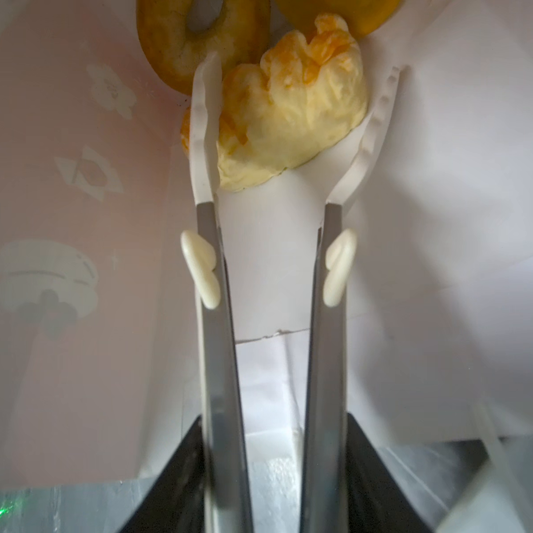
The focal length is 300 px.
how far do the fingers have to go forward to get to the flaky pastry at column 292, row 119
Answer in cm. ~10.8 cm
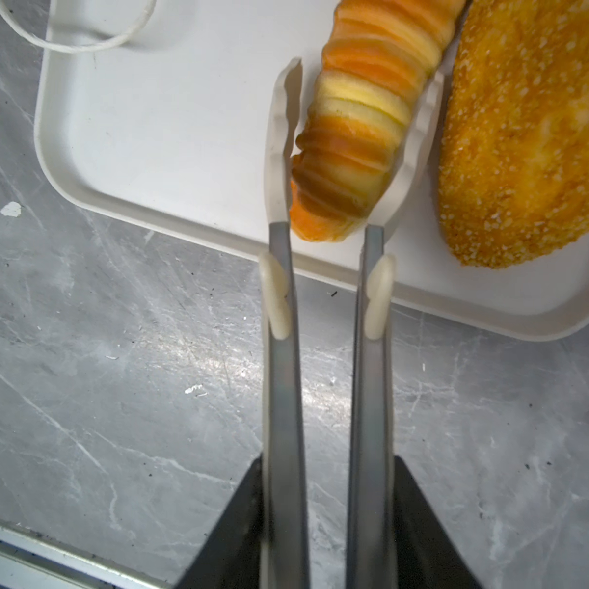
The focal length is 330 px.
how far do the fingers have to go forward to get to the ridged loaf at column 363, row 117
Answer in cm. ~9.6 cm
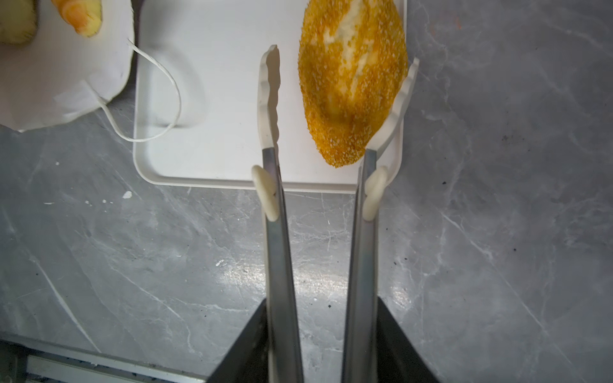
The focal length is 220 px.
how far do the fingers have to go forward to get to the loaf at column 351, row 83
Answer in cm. ~12.4 cm
